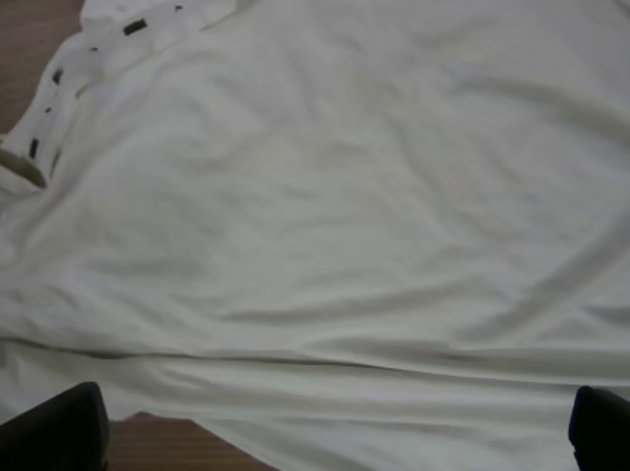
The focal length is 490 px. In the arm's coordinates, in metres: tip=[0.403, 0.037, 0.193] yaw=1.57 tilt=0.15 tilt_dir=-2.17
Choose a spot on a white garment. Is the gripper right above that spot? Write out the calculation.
White garment: pixel (399, 203)
Spot straight below the gripper: (393, 174)
Offset right in the picture ≈ 0.005 m
Offset up in the picture ≈ -0.017 m
Picture right, in the arm's axes = (cos(yaw), sin(yaw)) = (cos(1.57), sin(1.57)) = (0.001, 1.000)
Picture up, in the arm's axes = (-sin(yaw), cos(yaw)) = (-1.000, 0.001)
Move = offset right × picture right + offset up × picture up = 0.005 × (0.001, 1.000) + (-0.017) × (-1.000, 0.001) = (0.017, 0.005) m
Target = tip + move = (0.403, 0.037) + (0.017, 0.005) = (0.420, 0.042) m
Distance to move = √(0.017² + 0.005²) = 0.018 m
Lined up (within 0.02 m)? 0.018 < 0.02, so yes
